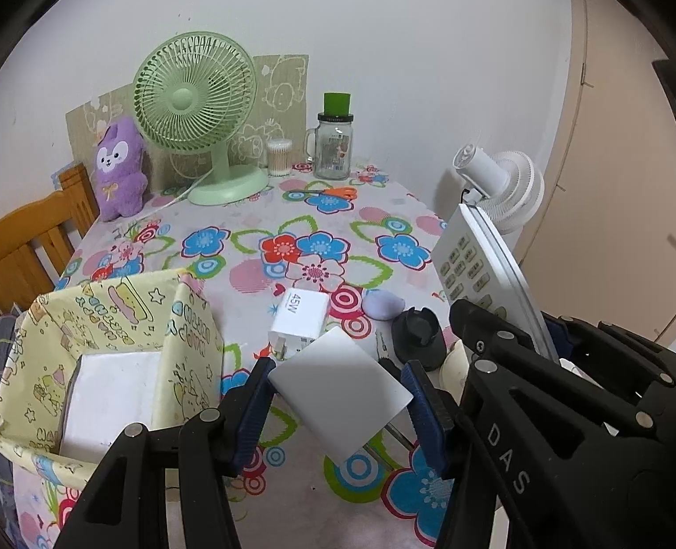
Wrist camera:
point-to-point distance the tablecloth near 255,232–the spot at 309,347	32.0 cm
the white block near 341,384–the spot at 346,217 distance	35.8 cm
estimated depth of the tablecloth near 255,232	39.0 cm
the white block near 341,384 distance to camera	9.6 cm
